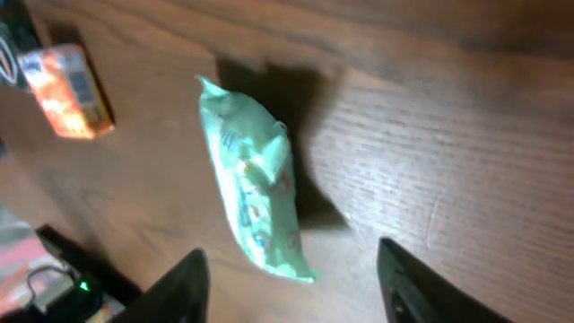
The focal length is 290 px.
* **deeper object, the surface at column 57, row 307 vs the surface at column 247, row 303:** the surface at column 57, row 307
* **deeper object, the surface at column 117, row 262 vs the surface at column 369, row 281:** the surface at column 117, row 262
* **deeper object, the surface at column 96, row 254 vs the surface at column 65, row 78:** the surface at column 96, row 254
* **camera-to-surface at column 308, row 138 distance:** 16.2 centimeters
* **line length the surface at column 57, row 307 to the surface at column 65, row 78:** 40.8 centimeters
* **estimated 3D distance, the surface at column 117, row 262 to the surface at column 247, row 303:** 27.5 centimeters
